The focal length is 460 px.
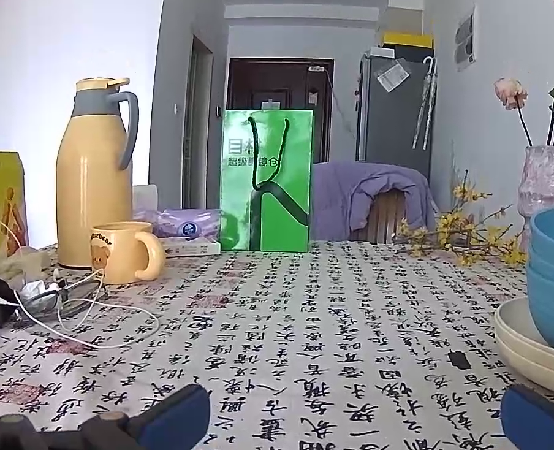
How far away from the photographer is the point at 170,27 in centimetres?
313.5

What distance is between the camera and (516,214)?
1776mm

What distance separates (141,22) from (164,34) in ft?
0.682

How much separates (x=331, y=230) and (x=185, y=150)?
2784 mm

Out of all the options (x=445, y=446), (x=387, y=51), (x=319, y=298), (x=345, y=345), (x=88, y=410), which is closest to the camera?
(x=445, y=446)

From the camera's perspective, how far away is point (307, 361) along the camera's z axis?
37.4cm

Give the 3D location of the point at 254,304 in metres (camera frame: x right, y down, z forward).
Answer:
(-0.027, 0.093, 0.539)

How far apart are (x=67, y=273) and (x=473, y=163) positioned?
7.350 ft

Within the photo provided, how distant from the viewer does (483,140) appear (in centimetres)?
222.3

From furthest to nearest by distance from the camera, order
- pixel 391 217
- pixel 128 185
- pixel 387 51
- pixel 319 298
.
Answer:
pixel 387 51 > pixel 391 217 > pixel 128 185 > pixel 319 298

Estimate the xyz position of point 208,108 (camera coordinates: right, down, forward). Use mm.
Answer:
(-725, -1191, 4563)

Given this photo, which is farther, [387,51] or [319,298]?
[387,51]

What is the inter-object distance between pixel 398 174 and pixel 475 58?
1.309 meters

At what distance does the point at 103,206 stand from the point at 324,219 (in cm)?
91.0

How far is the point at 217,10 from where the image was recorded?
14.491 ft

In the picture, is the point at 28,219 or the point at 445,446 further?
the point at 28,219

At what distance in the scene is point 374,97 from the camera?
3.324 m

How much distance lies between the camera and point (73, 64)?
2.973 m

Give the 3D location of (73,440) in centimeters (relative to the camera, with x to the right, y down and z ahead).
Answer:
(-4.6, 4.5, 8.5)

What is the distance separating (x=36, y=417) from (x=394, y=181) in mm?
1371

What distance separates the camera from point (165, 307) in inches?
20.33

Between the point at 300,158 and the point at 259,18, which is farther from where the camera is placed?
the point at 259,18

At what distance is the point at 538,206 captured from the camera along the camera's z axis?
2.582 ft
